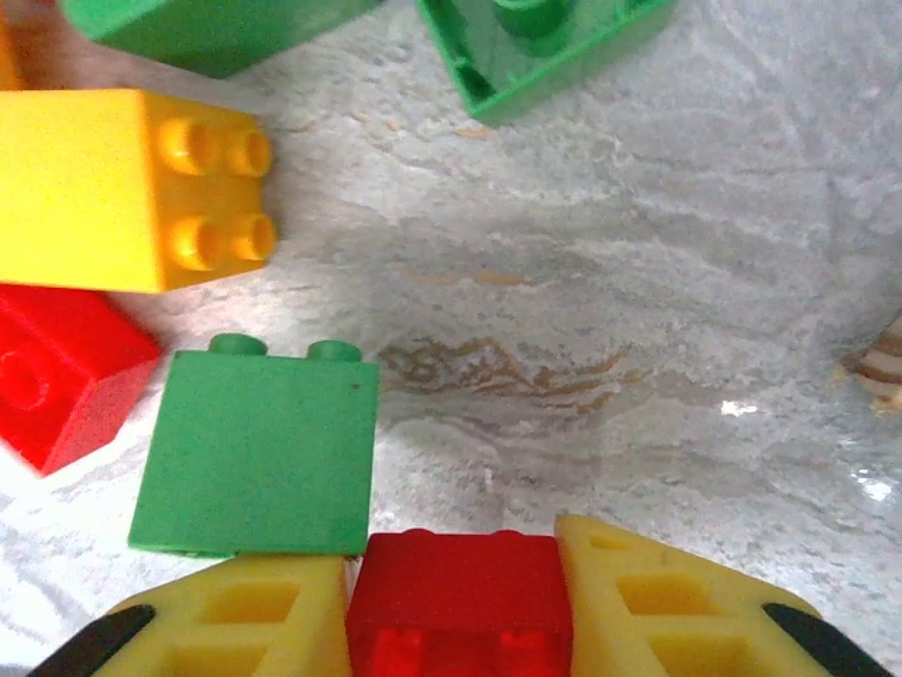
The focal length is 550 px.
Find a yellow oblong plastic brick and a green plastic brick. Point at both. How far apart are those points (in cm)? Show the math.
Yellow oblong plastic brick: pixel (130, 186), depth ≈ 8.7 cm
Green plastic brick: pixel (261, 457), depth ≈ 7.6 cm
Offset across the image ≈ 4.7 cm
Depth offset = 8.7 - 7.6 = 1.1 cm
Straight-line distance = sqrt(offset across the image^2 + depth offset^2) = sqrt(4.7^2 + 1.1^2) = 4.8 cm
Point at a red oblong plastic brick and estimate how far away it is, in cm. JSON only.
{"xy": [76, 360], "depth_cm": 11.0}
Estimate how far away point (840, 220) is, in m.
0.09
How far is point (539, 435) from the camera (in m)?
0.11
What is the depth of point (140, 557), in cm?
15.2
